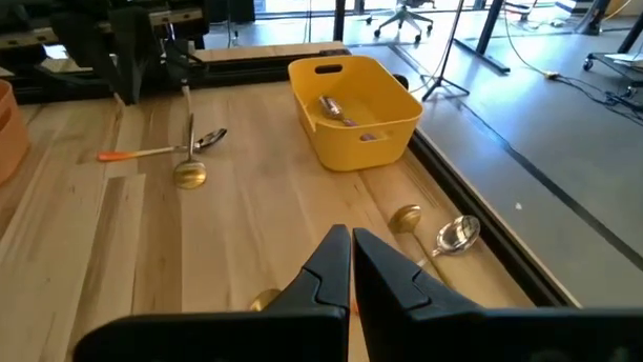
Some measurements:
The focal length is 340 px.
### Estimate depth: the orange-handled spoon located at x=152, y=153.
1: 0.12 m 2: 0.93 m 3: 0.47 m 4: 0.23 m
3

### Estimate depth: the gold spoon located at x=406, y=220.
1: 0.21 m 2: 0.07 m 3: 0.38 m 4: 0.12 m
3

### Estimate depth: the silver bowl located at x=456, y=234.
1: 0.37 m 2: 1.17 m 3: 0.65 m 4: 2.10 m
1

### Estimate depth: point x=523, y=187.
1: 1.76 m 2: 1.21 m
1

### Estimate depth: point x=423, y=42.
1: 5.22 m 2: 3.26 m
2

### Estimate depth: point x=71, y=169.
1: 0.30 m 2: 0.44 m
2

